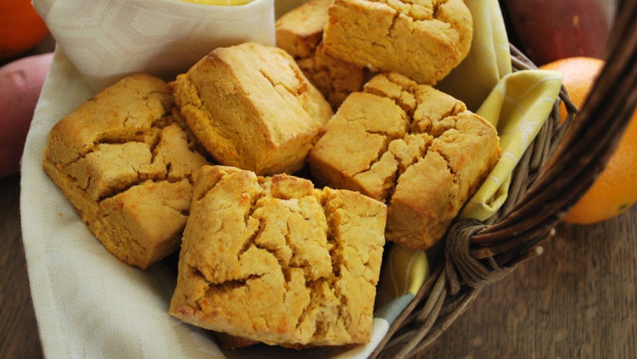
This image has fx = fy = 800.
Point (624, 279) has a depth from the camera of 348 millimetres.
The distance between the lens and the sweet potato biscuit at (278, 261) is 261 millimetres.
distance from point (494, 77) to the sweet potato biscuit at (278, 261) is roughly 126 millimetres
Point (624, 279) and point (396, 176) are 130 millimetres apart.
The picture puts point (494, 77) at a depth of 324 millimetres.
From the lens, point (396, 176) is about 291 millimetres away.
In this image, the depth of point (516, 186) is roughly 297 millimetres.
